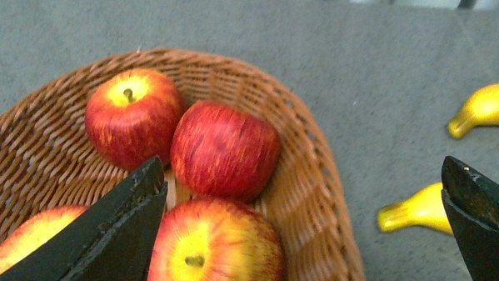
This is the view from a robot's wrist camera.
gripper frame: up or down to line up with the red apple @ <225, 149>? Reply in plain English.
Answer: Move the gripper down.
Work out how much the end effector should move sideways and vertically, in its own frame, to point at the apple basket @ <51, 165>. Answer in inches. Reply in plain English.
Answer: It's 6.7 inches left and 4.0 inches down.
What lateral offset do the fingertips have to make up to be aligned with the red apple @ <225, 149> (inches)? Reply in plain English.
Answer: Close to 1.3 inches left.
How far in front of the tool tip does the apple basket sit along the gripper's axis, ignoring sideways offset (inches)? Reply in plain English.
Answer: 4.3 inches.
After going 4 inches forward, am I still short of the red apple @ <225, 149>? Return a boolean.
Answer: false
